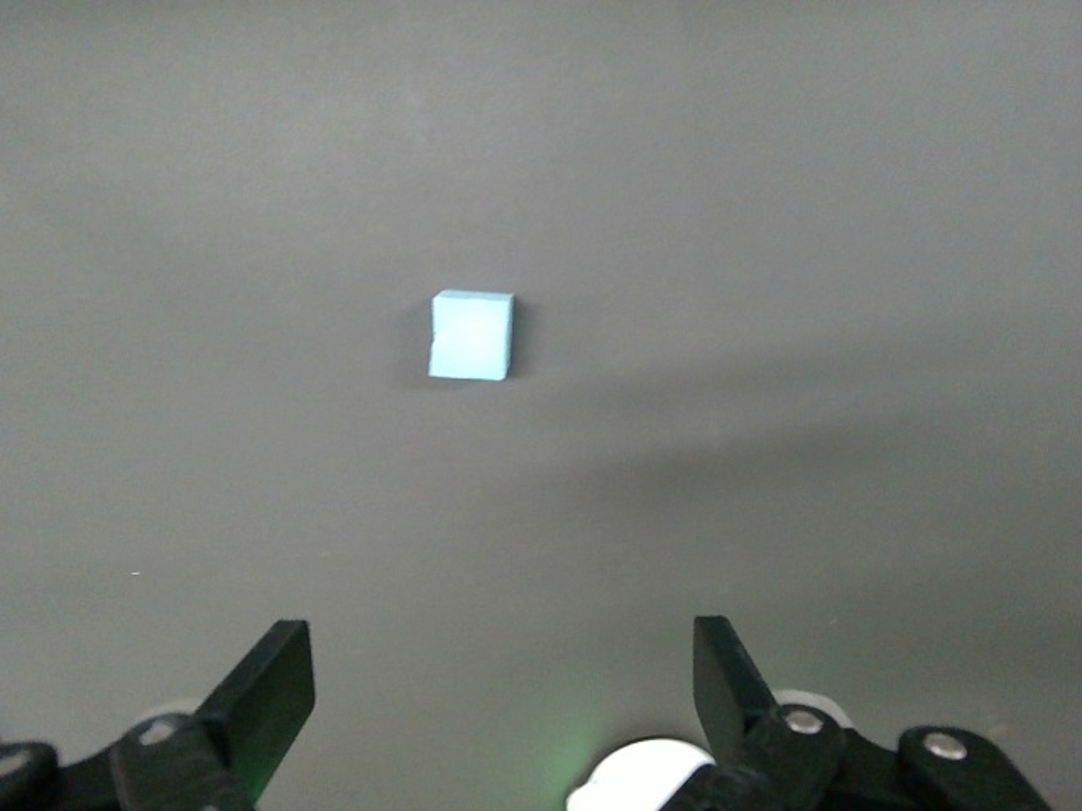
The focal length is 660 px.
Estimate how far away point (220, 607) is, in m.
0.645
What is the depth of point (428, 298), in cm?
56.3
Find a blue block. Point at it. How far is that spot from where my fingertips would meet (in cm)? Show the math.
Where the fingertips would meet: pixel (505, 660), depth: about 16.4 cm
Blue block: pixel (470, 335), depth: about 51.4 cm
Forward = object depth - fingertip depth = 51.4 - 16.4 = 35.0 cm
Right of the fingertips: about -4.9 cm
Down from the fingertips: about -12.3 cm
Straight-line distance = sqrt(forward^2 + right^2 + down^2) = sqrt(35.0^2 + (-4.9)^2 + (-12.3)^2) = 37.4 cm
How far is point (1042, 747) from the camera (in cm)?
69.9
